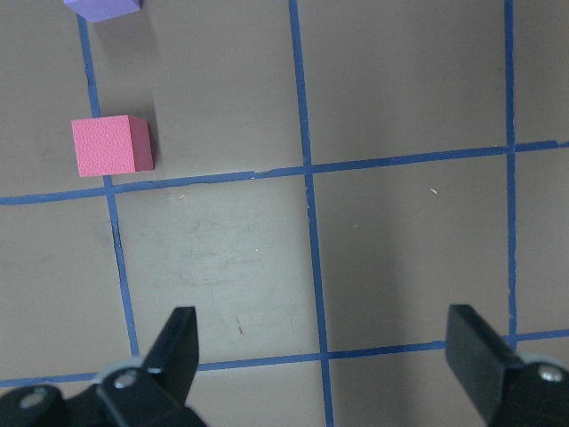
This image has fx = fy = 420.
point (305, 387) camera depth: 21.2 inches
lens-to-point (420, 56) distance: 18.6 inches
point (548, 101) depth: 18.9 inches
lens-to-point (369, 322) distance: 20.6 inches
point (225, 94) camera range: 19.0 inches
